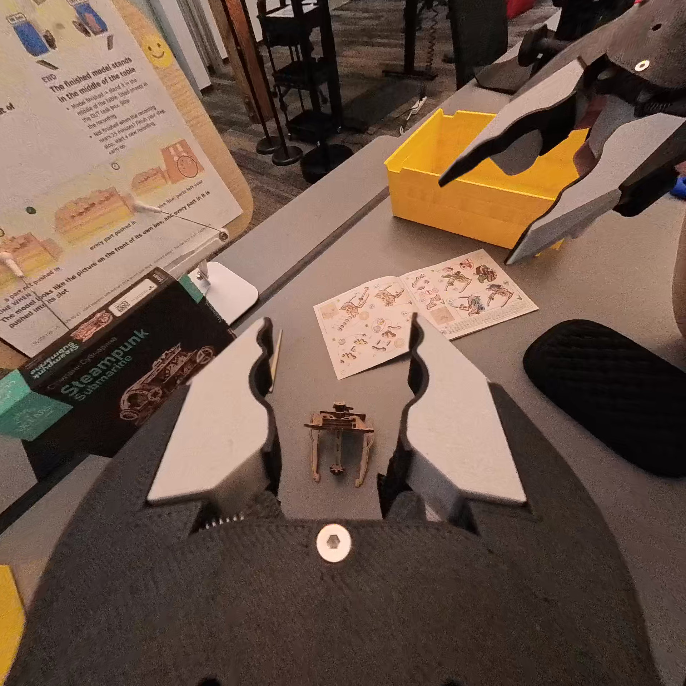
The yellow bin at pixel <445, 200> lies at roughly forty-seven centimetres from the camera.
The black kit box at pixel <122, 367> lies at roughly twenty-nine centimetres from the camera.
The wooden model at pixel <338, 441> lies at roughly thirty-two centimetres from the camera.
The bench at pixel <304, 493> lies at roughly thirty-two centimetres from the camera.
